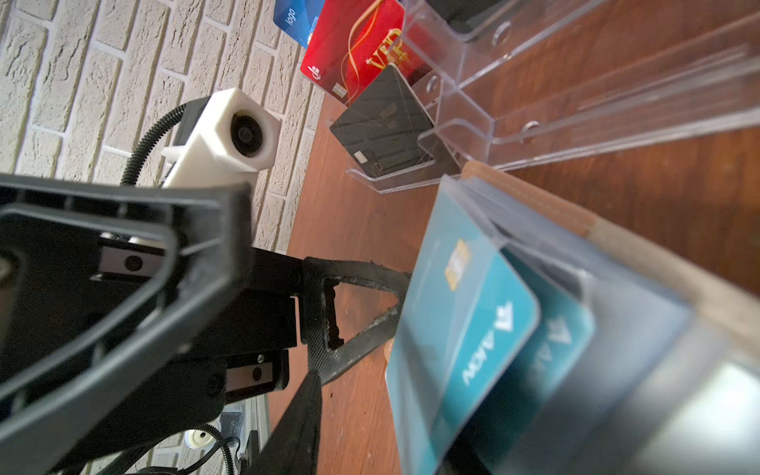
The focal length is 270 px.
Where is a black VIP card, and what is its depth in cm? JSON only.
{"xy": [384, 121], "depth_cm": 13.8}
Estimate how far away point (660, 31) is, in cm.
7.1
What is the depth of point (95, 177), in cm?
46.8
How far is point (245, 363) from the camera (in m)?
0.13
